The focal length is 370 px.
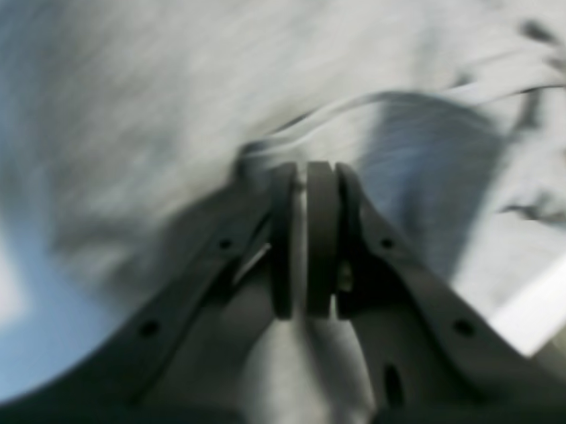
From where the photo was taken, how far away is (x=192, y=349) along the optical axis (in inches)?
2.54

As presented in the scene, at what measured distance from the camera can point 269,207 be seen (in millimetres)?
96

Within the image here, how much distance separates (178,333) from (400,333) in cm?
4.2

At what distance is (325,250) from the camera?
0.304 ft

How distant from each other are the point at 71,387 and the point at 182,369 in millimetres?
15

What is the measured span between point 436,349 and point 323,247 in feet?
0.131

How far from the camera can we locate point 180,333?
0.062 metres

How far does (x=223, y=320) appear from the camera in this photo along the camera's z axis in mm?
77

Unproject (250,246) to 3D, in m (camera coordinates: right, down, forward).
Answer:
(-0.007, 0.008, 0.087)

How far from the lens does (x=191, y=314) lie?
6.6cm

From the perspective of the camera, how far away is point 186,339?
0.063 metres

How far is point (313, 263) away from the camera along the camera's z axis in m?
0.094

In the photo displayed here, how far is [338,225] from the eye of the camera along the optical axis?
9.5cm

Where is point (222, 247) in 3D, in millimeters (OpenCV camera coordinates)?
(-13, 8, 84)

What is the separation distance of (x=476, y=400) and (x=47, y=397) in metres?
0.059

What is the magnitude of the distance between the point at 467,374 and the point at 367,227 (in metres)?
0.042

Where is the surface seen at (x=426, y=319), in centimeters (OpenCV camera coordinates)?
(2.5, 1.9, 6.2)
